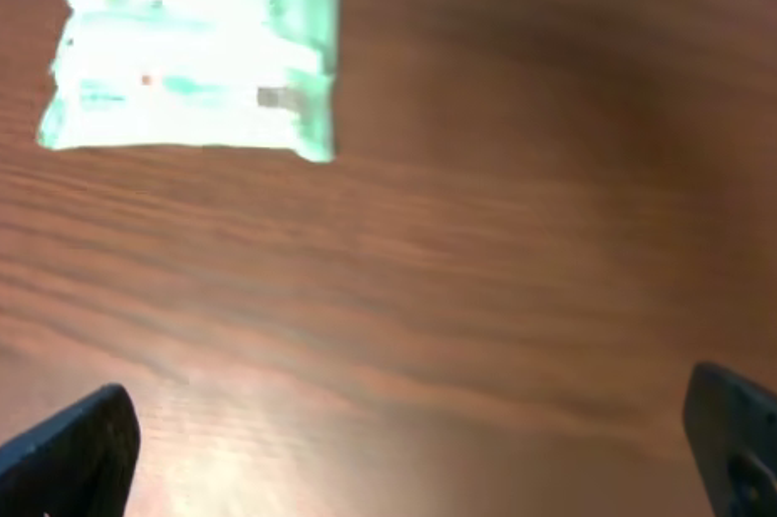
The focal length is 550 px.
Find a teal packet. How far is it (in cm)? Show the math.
Pixel: (196, 59)
Opposite edges: (56, 57), (335, 71)
Size in the image = sqrt((335 - 56)^2 + (71 - 57)^2) = 279 px
True size: about 13.6 cm
Distance = focal length * true size / size in the image = 550 * 13.6 / 279 = 26.8 cm
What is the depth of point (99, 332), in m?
0.275
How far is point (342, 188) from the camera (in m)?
0.286
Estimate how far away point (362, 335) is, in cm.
28.7
